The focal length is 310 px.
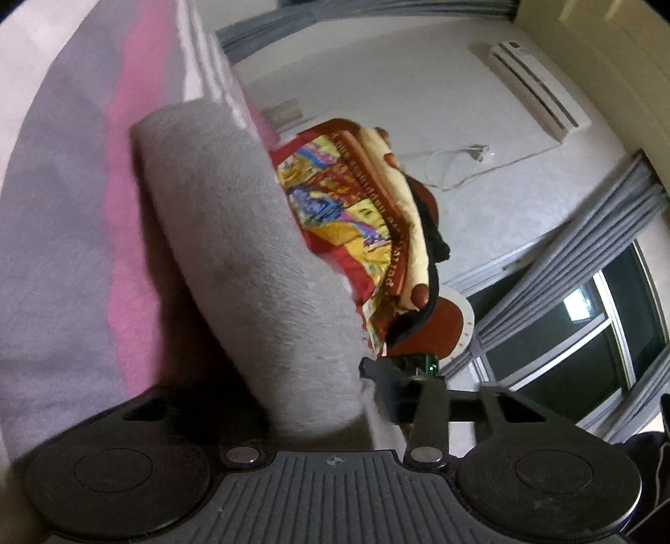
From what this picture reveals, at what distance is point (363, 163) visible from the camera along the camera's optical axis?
935 millimetres

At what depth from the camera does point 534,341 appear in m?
1.38

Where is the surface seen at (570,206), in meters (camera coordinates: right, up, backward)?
(1.340, 0.493, -1.385)

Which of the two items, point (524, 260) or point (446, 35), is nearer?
point (524, 260)

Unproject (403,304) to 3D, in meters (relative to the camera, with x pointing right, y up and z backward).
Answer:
(0.191, -0.037, -0.892)

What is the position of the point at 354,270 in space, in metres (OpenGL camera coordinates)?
(0.046, 0.056, -0.830)

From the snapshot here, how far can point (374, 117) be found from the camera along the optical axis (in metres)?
1.59

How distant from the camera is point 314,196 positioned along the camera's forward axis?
87.0cm

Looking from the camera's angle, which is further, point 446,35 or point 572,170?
point 446,35

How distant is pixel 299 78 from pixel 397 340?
180.4 centimetres

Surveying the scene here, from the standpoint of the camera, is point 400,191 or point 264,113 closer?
point 400,191

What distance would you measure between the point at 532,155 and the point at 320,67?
58.40 inches

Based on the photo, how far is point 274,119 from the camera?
154.4 cm

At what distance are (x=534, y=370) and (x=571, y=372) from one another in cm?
26.7

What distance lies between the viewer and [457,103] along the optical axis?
1558 millimetres

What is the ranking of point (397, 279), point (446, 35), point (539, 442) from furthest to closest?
1. point (446, 35)
2. point (397, 279)
3. point (539, 442)

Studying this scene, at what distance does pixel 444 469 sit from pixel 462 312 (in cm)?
138.6

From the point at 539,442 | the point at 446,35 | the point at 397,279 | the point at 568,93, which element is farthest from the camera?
the point at 446,35

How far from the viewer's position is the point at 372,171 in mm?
930

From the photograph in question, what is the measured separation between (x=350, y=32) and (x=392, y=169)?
1.59 metres

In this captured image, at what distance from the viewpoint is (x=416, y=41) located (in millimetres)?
1690

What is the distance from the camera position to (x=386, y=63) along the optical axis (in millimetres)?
1666

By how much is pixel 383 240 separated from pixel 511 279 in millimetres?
930
